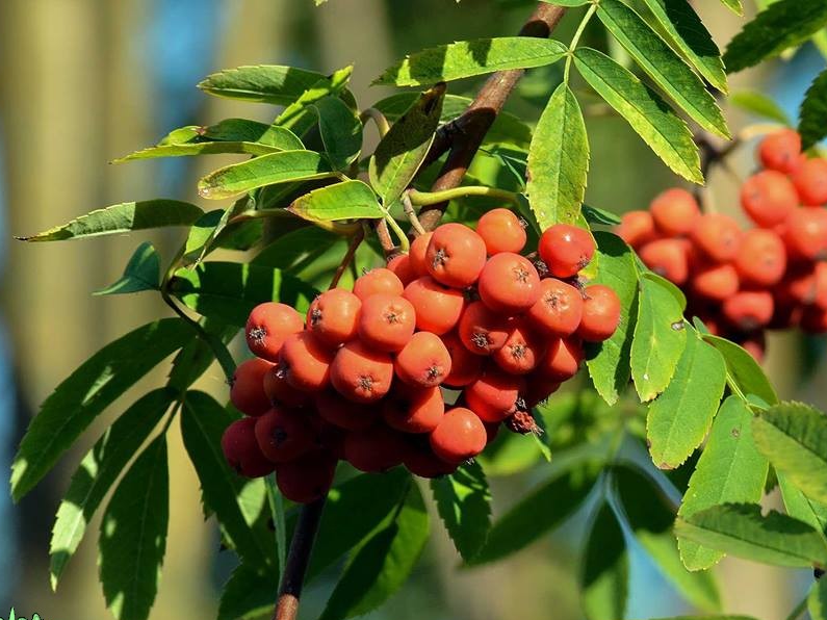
What's the spatial distance between the shaded leaf at 471,59 and the orange berry at 455,255? Roughly is fine.
About 4 cm.

Who's farther from the camera here, the orange berry at 455,255 or the green leaf at 102,475?
The green leaf.

